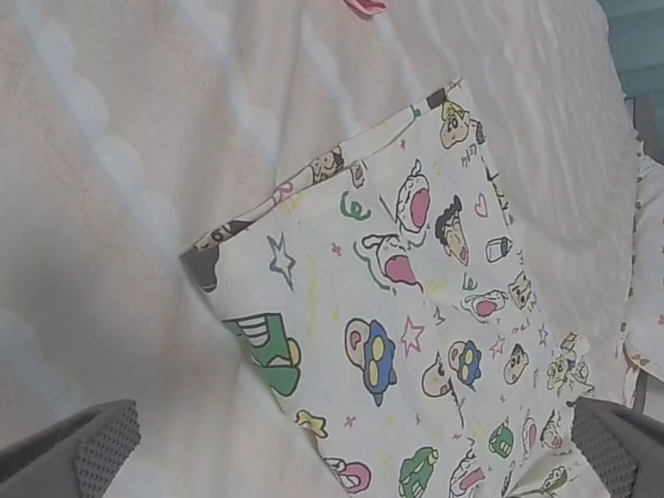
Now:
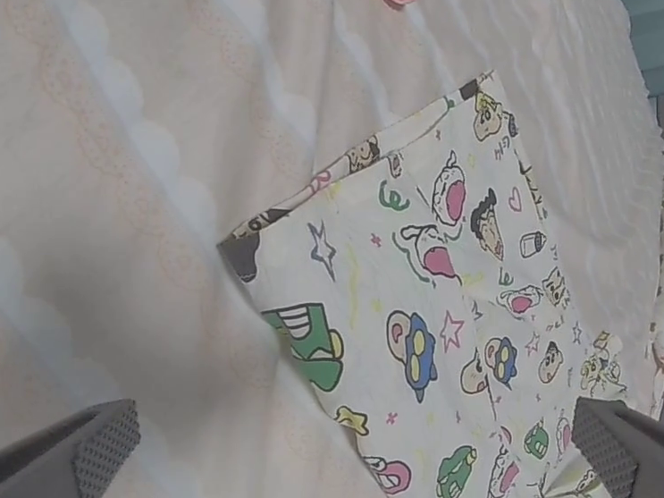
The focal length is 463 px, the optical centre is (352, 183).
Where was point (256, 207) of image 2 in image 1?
[219, 219]
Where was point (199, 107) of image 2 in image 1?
[164, 122]
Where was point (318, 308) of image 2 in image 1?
[276, 317]
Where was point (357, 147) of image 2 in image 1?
[320, 157]
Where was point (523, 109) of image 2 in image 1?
[492, 116]
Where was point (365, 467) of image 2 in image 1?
[326, 467]
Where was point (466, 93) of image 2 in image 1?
[432, 102]
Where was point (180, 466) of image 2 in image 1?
[144, 466]
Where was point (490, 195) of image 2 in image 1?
[455, 202]
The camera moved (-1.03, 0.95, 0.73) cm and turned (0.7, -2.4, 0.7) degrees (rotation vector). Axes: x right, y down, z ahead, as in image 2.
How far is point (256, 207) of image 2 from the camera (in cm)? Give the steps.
Match in image 1: (219, 219)
Lens distortion: small
Without the rotation = (219, 219) rotated by (-0.7, 2.4, -0.7) degrees = (240, 226)
Disparity in y = 226 - 207 = 19 px
Pixels from centre = 226 - 183 = 43 px
Depth = (focal length * move down - pixels from centre * move ahead) / disparity = (463 * 0.95 - 43 * 0.73) / 19 = (439.85 - 31.39) / 19 = 408.46 / 19 = 21.5 cm
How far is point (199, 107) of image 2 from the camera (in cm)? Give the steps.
Match in image 1: (164, 122)
Lens distortion: too large to triangulate
Depth ~ 20.0 cm
